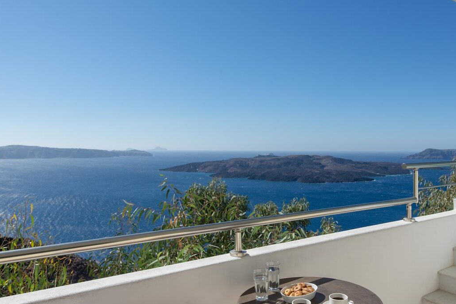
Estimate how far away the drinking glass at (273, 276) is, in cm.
180.4
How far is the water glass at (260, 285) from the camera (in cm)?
172.0
